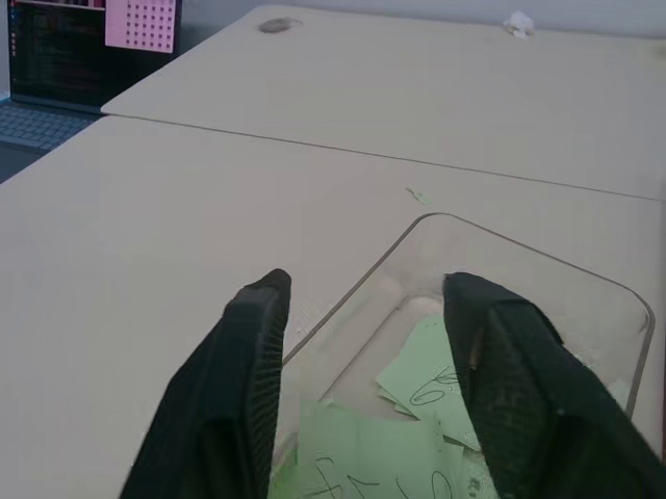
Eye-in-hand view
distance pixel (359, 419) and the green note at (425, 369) Looks like 3.9 centimetres.
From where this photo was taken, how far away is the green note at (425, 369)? That's 19.1 centimetres.
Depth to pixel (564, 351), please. Close to 6.4 centimetres.
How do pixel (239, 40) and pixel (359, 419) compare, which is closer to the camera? The nearer one is pixel (359, 419).
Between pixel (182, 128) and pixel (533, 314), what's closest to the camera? Closer: pixel (533, 314)
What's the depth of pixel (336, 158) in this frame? Close to 33.8 centimetres.
